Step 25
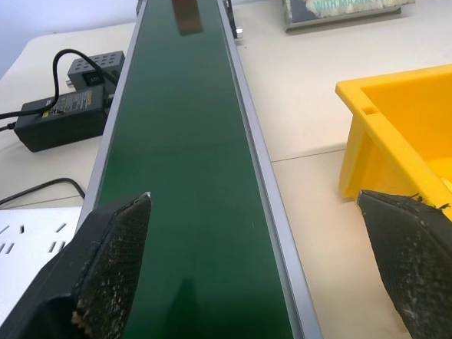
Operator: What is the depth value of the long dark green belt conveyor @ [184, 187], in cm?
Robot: The distance between the lens and the long dark green belt conveyor @ [184, 187] is 15.8 cm.
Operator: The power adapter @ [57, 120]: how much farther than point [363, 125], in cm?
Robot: The front-to-back separation from point [363, 125] back to the power adapter @ [57, 120] is 13.9 cm.
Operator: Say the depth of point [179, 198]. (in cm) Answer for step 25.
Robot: In camera coordinates, point [179, 198] has a depth of 15.2 cm.
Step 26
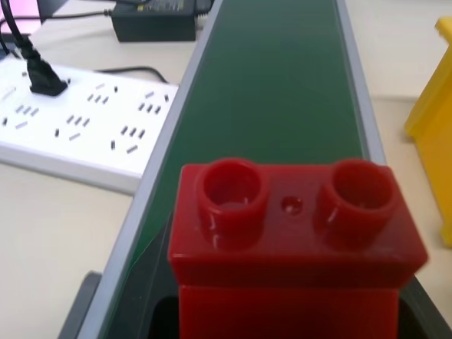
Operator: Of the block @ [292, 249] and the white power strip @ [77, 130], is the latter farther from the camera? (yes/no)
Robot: yes
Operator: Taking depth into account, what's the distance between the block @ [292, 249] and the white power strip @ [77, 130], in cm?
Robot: The direct distance between the block @ [292, 249] and the white power strip @ [77, 130] works out to 19.5 cm.
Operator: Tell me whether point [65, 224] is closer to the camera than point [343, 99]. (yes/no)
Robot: no
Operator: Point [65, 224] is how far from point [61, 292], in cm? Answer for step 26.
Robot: The distance separating point [61, 292] and point [65, 224] is roughly 4.3 cm.
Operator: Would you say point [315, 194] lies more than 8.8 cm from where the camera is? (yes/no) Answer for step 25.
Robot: yes
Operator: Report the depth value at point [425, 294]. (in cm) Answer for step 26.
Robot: Point [425, 294] has a depth from the camera of 6.4 cm.
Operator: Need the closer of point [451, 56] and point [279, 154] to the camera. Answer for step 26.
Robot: Of point [451, 56] and point [279, 154], the one in front from the camera's view is point [279, 154].
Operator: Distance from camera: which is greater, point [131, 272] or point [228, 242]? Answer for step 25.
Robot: Between point [131, 272] and point [228, 242], the greater distance from the camera belongs to point [228, 242].
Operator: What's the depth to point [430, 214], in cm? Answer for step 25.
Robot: The depth of point [430, 214] is 7.1 cm.
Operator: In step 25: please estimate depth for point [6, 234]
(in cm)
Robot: Point [6, 234] sits 20.3 cm from the camera.
